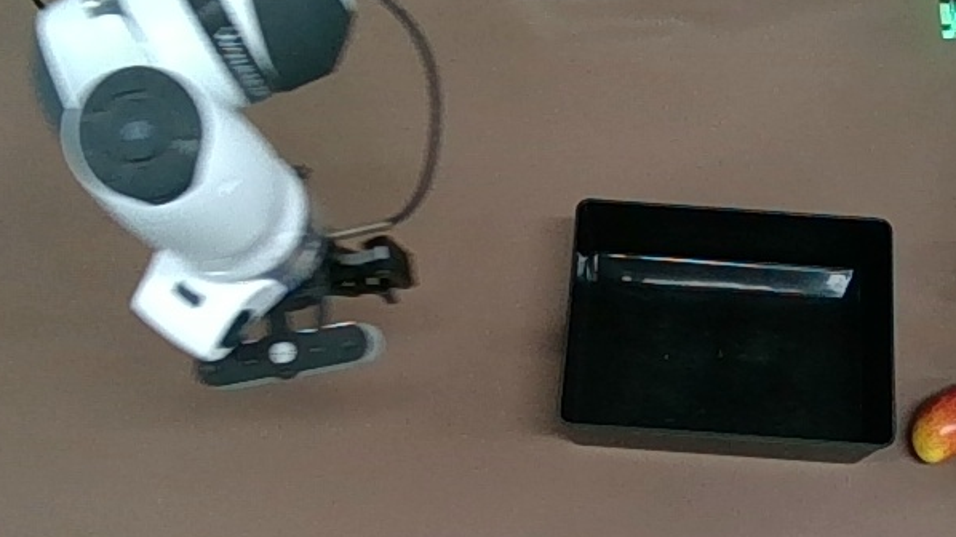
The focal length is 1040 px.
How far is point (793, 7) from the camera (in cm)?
126.5
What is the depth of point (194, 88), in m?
0.54
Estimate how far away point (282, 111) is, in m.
1.22
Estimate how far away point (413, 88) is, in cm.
123.1
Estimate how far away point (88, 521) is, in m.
1.06
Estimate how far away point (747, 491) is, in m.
1.08
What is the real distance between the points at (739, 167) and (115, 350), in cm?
71.7
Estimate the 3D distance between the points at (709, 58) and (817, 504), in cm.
54.4
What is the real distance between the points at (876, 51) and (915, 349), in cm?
37.9
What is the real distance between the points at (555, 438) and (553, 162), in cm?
32.8
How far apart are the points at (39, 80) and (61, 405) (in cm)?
61.2
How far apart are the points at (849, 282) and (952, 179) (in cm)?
18.2
